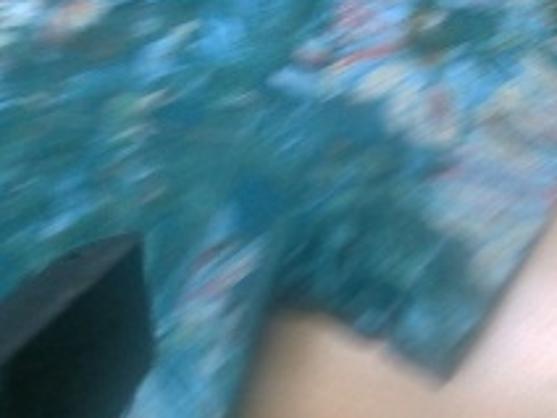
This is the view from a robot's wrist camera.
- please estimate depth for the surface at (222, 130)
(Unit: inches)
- 8.4 in from the camera.
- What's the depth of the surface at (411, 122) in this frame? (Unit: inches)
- I'd say 7.0 in.
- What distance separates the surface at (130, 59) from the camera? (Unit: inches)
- It's 10.1 in away.
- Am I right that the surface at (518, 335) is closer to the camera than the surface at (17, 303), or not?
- no
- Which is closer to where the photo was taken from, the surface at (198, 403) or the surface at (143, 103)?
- The surface at (198, 403) is nearer.
